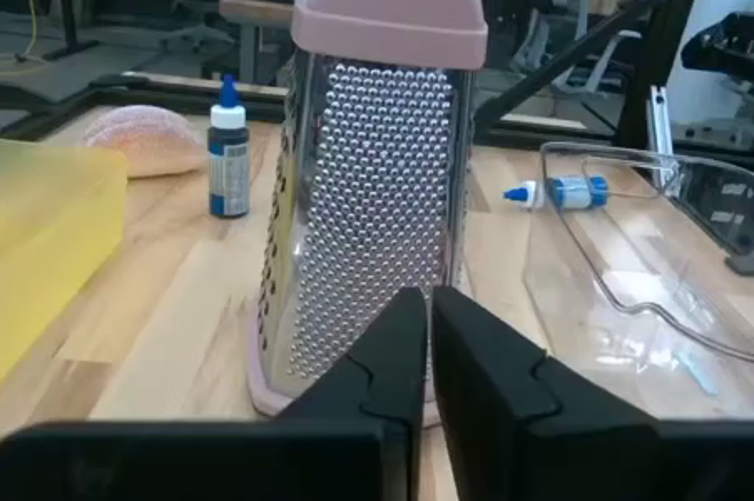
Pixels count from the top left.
Q1. Along the approach direction, how far must the gripper still advance to reach the blue nozzle at pixel (229,96)? In m, please. A rough figure will do.
A1. 0.35 m.

Q2. Along the approach direction, how far must the gripper still advance to reach the small blue bottle at pixel (229,132)? In m, please. A rough figure will do.
A2. 0.35 m.

Q3. Along the approach direction, how far must the gripper still advance to reach the pink grater at pixel (388,29)? In m, please. A rough figure will do.
A3. 0.12 m.

Q4. How much should the hand move up or down, in its own frame, to line up with the pink grater at pixel (388,29)? In m, please. A rough figure will do.
A4. Up 0.05 m.

Q5. Exercise: find the lateral displacement from the fingertips to the small blue bottle at pixel (229,132). In m, please. A rough figure will do.
A5. Left 0.14 m.

Q6. How far do the fingertips need to slide left or right to match up with the blue nozzle at pixel (229,96)? In m, please. A rough figure will do.
A6. Left 0.14 m.

